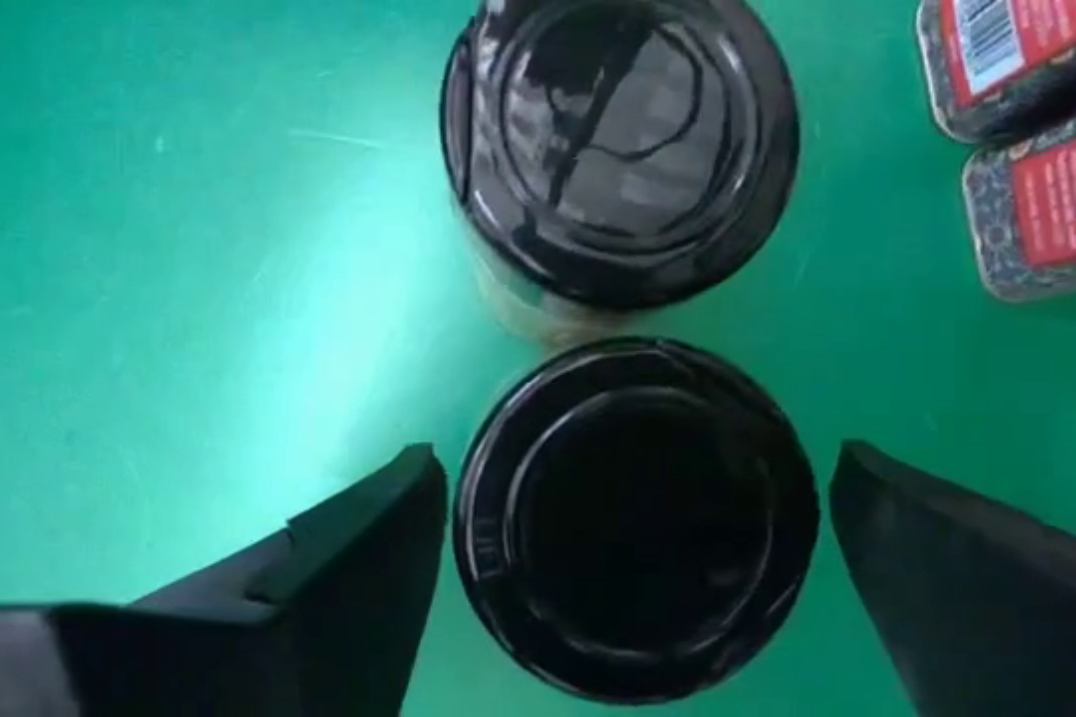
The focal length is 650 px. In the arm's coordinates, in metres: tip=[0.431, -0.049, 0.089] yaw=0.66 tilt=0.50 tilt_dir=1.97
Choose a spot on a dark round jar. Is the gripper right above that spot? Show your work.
Dark round jar: at (636, 512)
Spot straight below the gripper: (637, 476)
Offset right in the image ≈ -0.008 m
Offset up in the image ≈ -0.002 m
Image right, in the arm's axes = (cos(yaw), sin(yaw)) = (cos(0.66), sin(0.66)) = (0.790, 0.613)
Image up, in the arm's axes = (-sin(yaw), cos(yaw)) = (-0.613, 0.790)
Move = offset right × image right + offset up × image up = -0.008 × (0.790, 0.613) + (-0.002) × (-0.613, 0.790) = (-0.005, -0.006) m
New position = tip + move = (0.431, -0.049) + (-0.005, -0.006) = (0.426, -0.055) m
Length of the move = √((-0.005)² + (-0.006)²) = 0.008 m
Lined up (within 0.02 m)? 0.008 < 0.02, so yes
